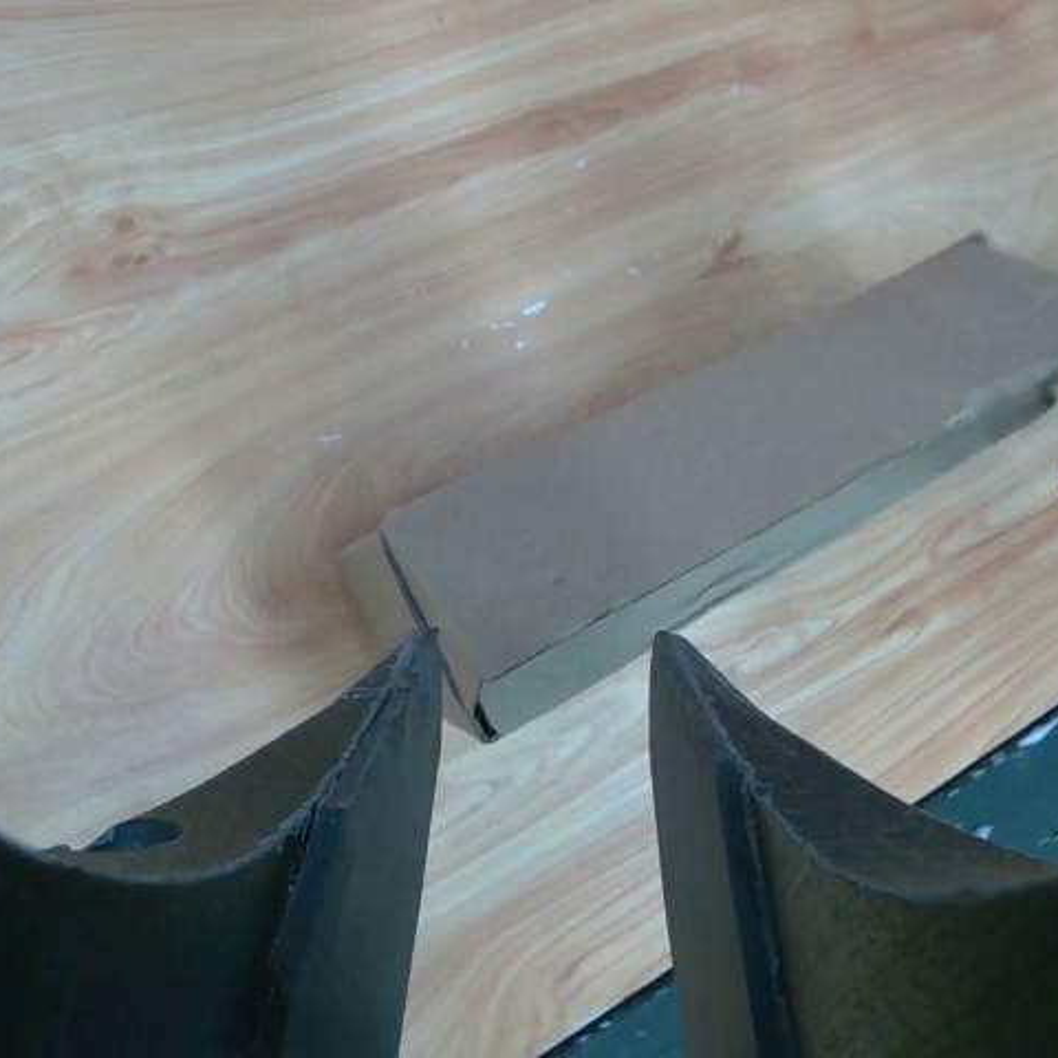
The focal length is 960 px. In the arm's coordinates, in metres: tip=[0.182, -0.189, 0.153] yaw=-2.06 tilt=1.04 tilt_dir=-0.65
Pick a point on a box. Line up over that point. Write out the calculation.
Box: pixel (602, 534)
Going straight down, the gripper lands at: (504, 650)
Offset right in the picture ≈ 0.021 m
Offset up in the picture ≈ 0.024 m
Picture right, in the arm's axes = (cos(yaw), sin(yaw)) = (cos(-2.06), sin(-2.06)) = (-0.470, -0.883)
Picture up, in the arm's axes = (-sin(yaw), cos(yaw)) = (0.883, -0.470)
Move = offset right × picture right + offset up × picture up = 0.021 × (-0.470, -0.883) + 0.024 × (0.883, -0.470) = (0.011, -0.030) m
Goal = tip + move = (0.182, -0.189) + (0.011, -0.030) = (0.193, -0.219) m
Length of the move = √(0.011² + (-0.030)²) = 0.032 m
Lined up already (within 0.02 m)? 0.032 ≥ 0.02, so no
